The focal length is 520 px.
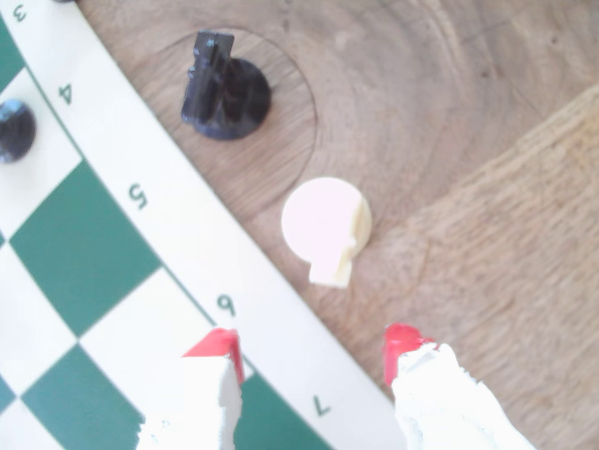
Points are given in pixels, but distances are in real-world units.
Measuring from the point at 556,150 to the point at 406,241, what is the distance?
0.169 ft

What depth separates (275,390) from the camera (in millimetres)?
133

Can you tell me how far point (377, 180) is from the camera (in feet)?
0.422

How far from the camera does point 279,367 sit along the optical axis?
0.132 metres

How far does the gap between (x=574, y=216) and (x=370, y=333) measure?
0.224 feet

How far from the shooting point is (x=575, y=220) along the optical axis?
13.1 centimetres

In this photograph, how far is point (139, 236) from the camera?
5.03 inches

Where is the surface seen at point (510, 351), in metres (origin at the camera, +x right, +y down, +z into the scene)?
(0.060, 0.036, 0.134)

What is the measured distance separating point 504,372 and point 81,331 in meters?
0.123

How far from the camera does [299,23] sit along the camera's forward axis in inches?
4.88

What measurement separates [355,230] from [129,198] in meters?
0.059

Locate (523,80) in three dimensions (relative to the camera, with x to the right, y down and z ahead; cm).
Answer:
(6.1, -4.1, 12.6)

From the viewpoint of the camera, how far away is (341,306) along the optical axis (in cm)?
13.2

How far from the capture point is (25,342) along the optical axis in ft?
0.427

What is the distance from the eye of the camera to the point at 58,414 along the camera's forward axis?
0.435ft

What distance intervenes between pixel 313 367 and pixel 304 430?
0.020 metres

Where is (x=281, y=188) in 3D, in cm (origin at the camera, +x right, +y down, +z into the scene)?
(-0.4, -0.9, 12.8)

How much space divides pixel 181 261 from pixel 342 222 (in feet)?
0.139
